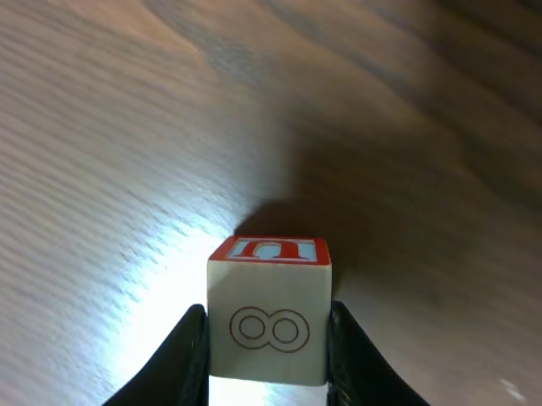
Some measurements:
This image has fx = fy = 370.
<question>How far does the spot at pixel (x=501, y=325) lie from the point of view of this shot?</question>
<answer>approx. 11.4 cm</answer>
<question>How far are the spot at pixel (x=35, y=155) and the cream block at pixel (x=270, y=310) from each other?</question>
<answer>approx. 9.5 cm</answer>
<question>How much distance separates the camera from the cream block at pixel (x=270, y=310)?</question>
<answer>approx. 8.7 cm</answer>
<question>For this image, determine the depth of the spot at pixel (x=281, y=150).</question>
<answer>approx. 11.2 cm</answer>
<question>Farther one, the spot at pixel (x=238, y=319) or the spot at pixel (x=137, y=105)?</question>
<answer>the spot at pixel (x=137, y=105)</answer>
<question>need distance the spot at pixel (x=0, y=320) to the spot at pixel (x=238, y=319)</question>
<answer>approx. 10.2 cm</answer>
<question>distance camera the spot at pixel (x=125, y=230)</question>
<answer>approx. 12.1 cm</answer>
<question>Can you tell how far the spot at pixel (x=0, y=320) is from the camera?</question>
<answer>approx. 13.0 cm</answer>
